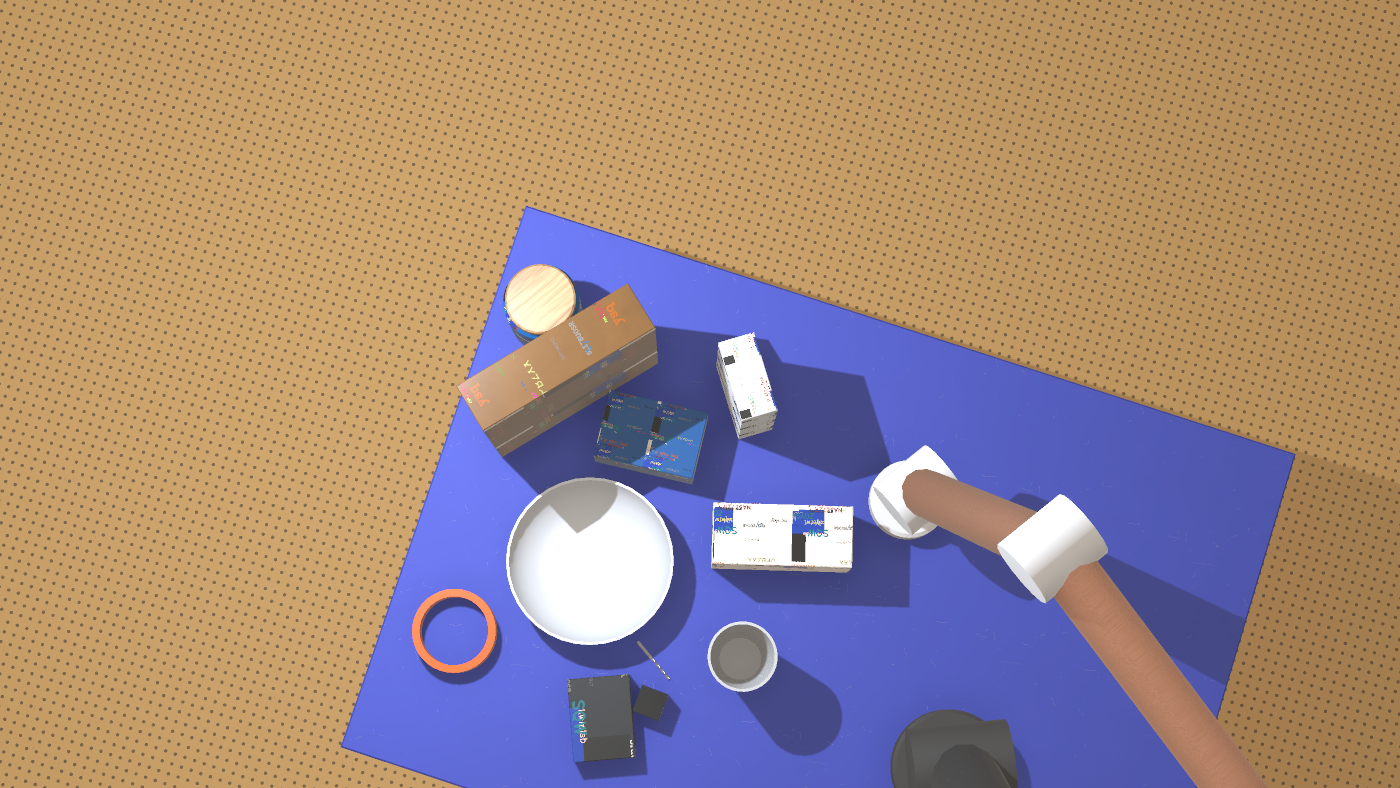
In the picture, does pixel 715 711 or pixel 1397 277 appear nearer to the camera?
pixel 715 711

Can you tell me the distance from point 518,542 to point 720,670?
0.27 metres

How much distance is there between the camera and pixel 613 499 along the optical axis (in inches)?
107.74

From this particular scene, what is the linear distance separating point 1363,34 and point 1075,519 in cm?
158.7

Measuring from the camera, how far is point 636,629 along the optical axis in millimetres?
2689

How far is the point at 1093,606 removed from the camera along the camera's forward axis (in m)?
2.14

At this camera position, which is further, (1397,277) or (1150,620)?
(1397,277)

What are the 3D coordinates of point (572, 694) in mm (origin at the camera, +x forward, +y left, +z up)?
(2700, 140, -331)

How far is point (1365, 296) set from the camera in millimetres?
3411

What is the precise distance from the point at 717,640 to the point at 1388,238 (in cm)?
130.9

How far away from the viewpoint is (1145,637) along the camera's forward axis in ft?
7.06

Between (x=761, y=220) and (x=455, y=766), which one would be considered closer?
(x=455, y=766)

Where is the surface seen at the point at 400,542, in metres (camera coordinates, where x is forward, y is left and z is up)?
(3.359, 0.410, -0.203)

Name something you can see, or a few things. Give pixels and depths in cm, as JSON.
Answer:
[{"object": "block", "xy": [650, 702], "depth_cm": 269.9}]

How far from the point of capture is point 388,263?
340.9 centimetres

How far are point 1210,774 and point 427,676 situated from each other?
946 mm

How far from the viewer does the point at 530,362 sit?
251.5cm

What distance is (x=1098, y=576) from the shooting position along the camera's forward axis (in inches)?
84.41
